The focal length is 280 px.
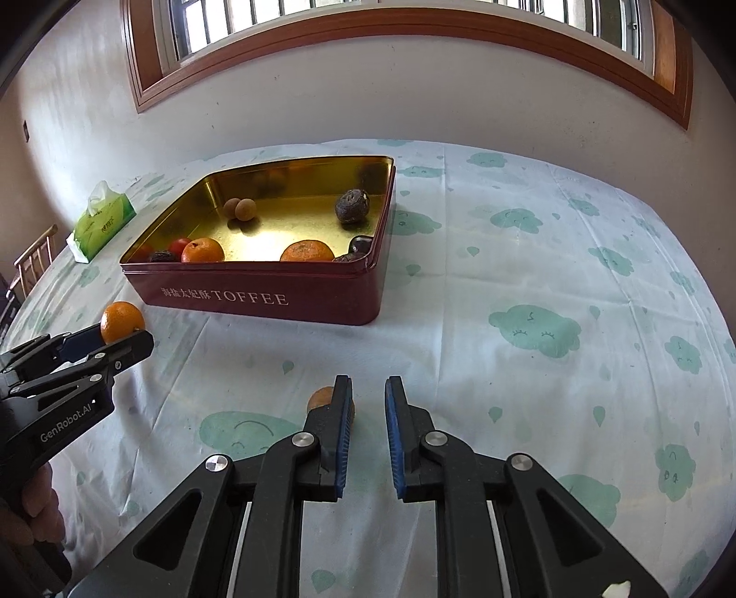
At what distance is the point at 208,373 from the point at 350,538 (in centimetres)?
13.4

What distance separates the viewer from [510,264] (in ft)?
0.70

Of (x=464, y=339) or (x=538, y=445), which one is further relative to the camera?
(x=464, y=339)

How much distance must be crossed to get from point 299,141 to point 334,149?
0.24 m

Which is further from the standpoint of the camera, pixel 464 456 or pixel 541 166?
pixel 541 166

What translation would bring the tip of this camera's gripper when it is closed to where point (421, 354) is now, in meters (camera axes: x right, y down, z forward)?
(0.031, -0.011, 0.038)

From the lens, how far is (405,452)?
0.07 metres

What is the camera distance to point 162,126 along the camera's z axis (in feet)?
1.87

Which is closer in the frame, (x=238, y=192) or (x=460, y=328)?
(x=460, y=328)

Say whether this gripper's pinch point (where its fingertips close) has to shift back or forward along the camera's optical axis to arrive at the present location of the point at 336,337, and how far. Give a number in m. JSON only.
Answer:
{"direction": "forward", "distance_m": 0.050}

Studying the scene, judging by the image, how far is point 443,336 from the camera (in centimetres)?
17.4

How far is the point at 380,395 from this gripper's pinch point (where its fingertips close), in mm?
25

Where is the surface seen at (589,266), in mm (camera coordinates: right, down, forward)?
(214, -44, 209)

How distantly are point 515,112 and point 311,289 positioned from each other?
22.24 inches

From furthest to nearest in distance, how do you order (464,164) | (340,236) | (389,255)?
(464,164), (340,236), (389,255)

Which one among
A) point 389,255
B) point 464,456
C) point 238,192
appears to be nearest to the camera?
point 464,456

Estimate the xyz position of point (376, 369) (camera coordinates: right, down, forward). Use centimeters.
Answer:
(0.5, 3.3, 16.3)

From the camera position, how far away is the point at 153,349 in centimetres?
17.9

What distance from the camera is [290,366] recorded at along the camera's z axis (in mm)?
167

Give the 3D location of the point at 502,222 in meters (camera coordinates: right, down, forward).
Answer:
(0.136, -0.091, 0.255)

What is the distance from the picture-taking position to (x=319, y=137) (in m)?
0.56

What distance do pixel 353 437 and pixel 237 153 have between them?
583mm

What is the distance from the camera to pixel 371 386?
6.13 inches

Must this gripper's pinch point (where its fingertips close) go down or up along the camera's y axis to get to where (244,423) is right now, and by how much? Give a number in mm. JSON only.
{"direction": "down", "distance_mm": 27}

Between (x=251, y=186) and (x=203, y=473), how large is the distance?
0.33 metres

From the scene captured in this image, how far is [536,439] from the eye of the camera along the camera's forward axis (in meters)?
0.12

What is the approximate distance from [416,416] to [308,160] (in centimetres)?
28.0
